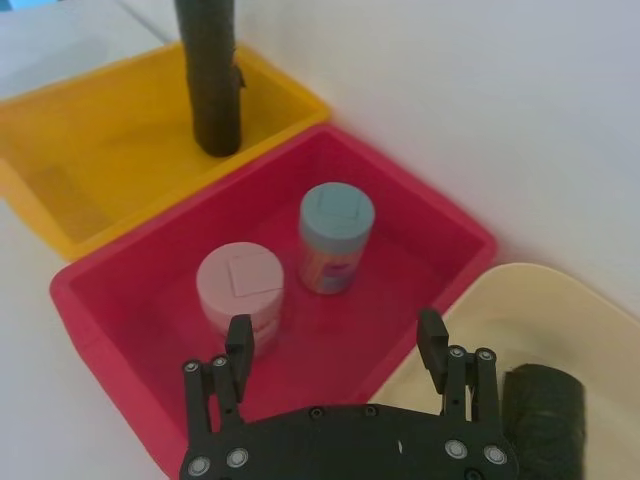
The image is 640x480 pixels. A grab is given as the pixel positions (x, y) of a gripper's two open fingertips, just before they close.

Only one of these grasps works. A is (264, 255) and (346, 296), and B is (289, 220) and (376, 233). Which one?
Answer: B

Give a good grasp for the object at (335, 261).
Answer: [[284, 227], [380, 246]]

